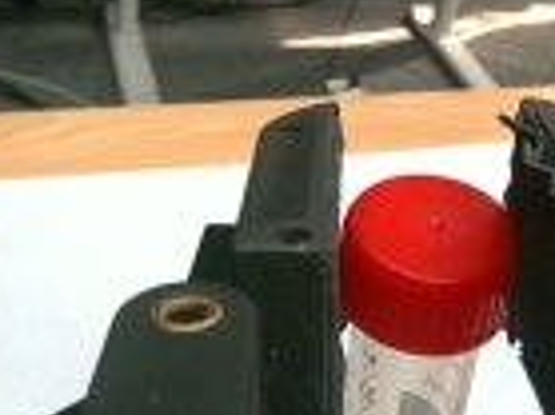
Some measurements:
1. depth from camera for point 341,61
1.915 meters.
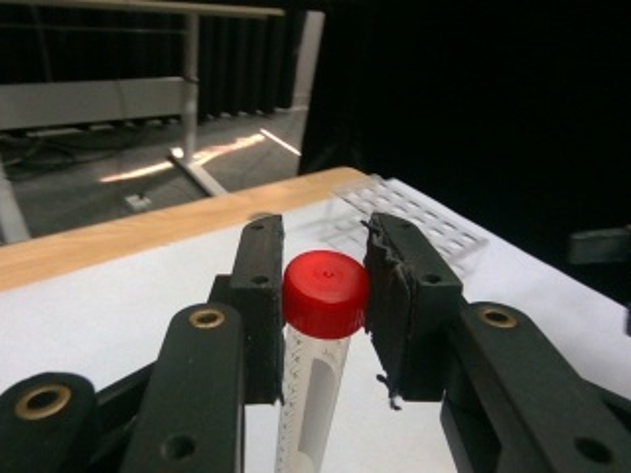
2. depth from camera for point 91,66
1.758 meters.
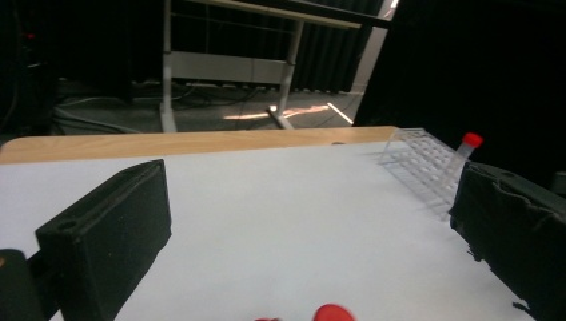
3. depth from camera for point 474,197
0.082 meters.
